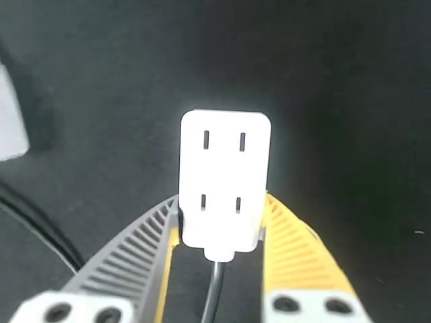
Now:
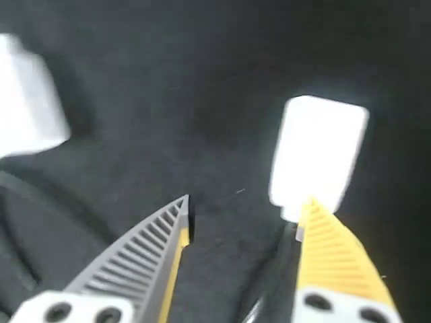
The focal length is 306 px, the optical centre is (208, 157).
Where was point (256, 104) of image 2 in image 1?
hidden
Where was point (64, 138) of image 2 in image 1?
[27, 154]
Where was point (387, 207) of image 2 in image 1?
hidden
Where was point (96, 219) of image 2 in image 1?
[55, 228]
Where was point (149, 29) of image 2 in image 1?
[123, 59]
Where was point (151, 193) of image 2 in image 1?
[112, 210]
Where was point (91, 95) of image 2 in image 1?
[57, 114]
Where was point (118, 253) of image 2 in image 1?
on the gripper
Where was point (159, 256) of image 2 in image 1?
on the gripper
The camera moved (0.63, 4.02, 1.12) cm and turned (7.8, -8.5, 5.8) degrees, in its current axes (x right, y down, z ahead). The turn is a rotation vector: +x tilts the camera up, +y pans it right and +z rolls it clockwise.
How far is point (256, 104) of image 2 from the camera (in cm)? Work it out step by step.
Match in image 1: hidden, so can't triangulate
Depth ≈ 15.2 cm
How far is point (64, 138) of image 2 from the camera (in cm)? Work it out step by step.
Match in image 1: (27, 154)
Lens distortion: small
With the camera's turn undone = (27, 154) rotated by (-7.8, 8.5, -5.8) degrees = (85, 210)
Parallax in y = 210 − 138 = 72 px
Pixels from centre = 210 − 157 = 53 px
Depth = (focal length × move down − pixels from centre × move ahead) / parallax = (306 × 4.02 − 53 × 1.12) / 72 = (1230.12 − 59.36) / 72 = 1170.76 / 72 = 16.3 cm
